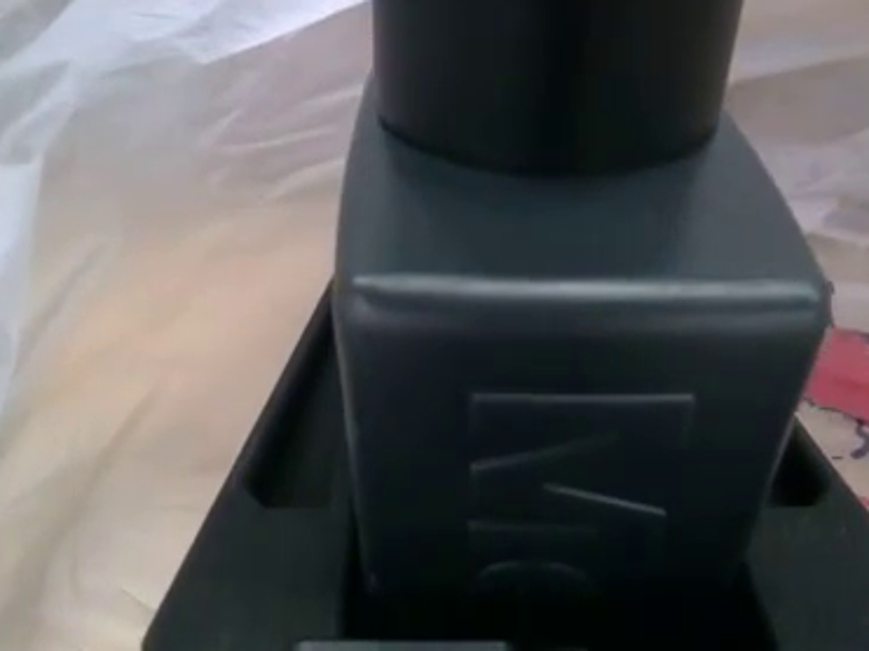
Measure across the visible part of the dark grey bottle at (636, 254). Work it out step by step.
Actual span: about 3.5 cm
Endpoints: (338, 254), (809, 254)
Apparent span = 809 - 338 = 471 px
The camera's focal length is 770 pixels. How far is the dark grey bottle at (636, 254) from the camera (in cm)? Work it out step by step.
Depth = focal length * actual span / apparent span = 770 * 3.5 / 471 = 5.7 cm
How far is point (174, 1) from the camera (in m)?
0.13
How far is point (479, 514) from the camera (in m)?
0.07
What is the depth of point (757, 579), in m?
0.07
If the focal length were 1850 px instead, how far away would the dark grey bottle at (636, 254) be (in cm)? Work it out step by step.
Depth = focal length * actual span / apparent span = 1850 * 3.5 / 471 = 13.7 cm
